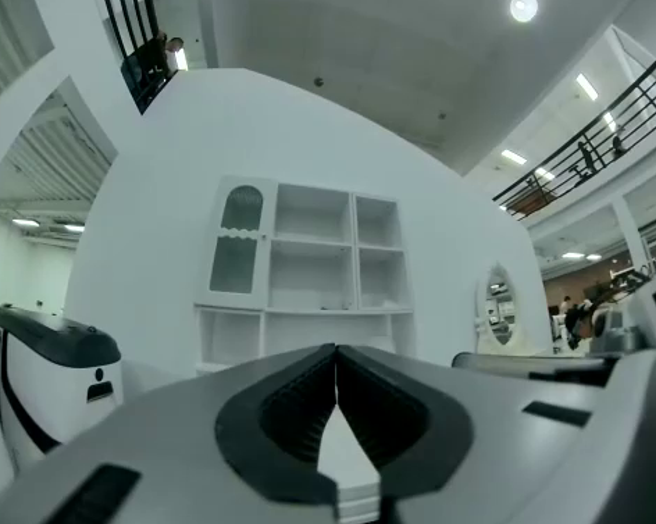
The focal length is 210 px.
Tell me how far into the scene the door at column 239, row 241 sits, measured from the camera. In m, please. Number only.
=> 0.89
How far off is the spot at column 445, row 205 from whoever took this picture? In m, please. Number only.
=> 1.58
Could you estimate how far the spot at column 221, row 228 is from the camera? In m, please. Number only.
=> 0.89
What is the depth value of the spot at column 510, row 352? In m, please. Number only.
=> 1.26
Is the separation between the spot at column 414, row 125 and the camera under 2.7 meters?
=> No
